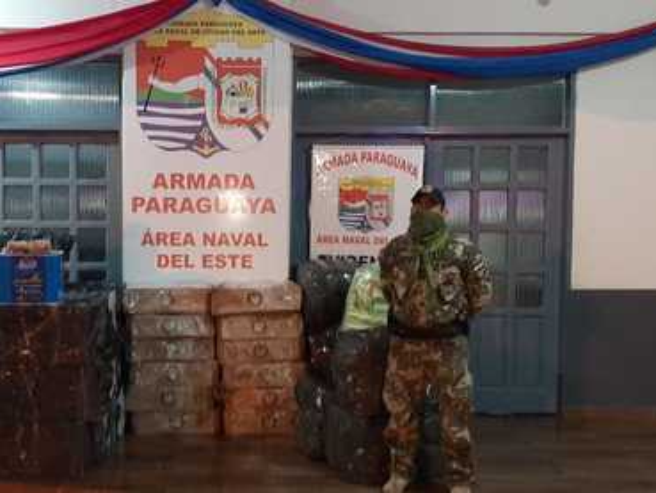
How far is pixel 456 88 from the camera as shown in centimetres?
568

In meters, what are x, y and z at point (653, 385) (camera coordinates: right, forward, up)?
(2.29, 5.81, -0.98)

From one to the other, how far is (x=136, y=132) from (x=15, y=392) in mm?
1973

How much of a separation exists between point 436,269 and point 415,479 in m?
1.23

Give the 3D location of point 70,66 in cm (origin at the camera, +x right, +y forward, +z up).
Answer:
(-180, 533, 126)

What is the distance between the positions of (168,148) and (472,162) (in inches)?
84.8

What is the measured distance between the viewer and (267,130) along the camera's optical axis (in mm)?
5302

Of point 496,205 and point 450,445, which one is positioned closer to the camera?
point 450,445

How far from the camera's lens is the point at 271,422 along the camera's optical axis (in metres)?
5.04

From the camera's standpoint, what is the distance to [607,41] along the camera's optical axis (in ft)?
18.1

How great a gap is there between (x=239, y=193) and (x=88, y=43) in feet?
4.59

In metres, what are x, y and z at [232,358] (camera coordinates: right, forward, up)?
(-0.62, 5.00, -0.72)

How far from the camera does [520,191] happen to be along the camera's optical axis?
5.74 meters

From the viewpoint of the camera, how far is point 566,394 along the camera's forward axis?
5772mm

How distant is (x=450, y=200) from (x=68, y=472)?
3.19m

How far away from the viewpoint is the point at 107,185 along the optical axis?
540 centimetres

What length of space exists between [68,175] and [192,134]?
0.95 m

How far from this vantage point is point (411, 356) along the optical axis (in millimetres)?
3945

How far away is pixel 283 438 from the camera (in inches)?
197

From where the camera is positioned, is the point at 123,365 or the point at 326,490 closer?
the point at 326,490
